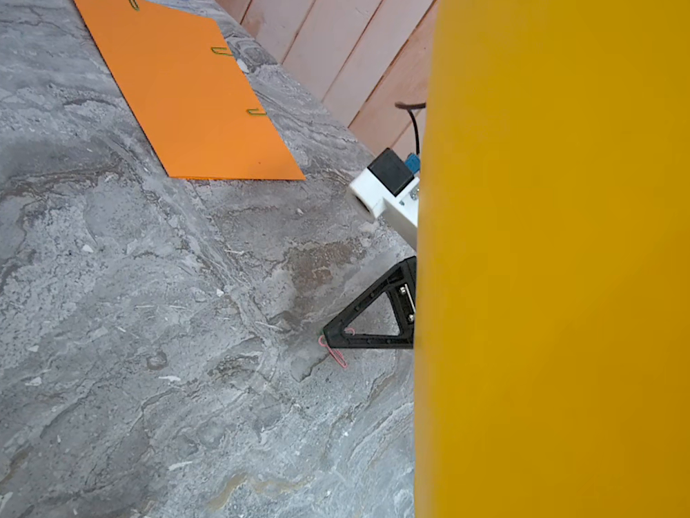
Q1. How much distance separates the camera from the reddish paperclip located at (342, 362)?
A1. ~42.0 cm

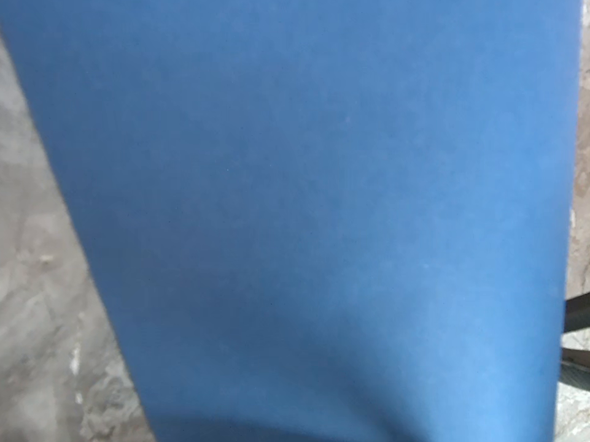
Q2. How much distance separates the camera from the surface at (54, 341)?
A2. ~7.4 cm

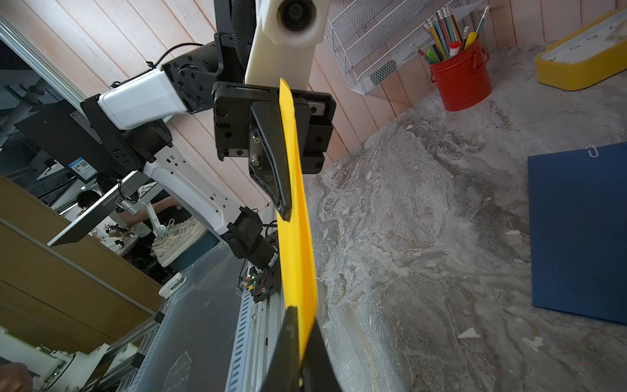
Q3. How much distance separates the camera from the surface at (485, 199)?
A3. ~32.2 cm

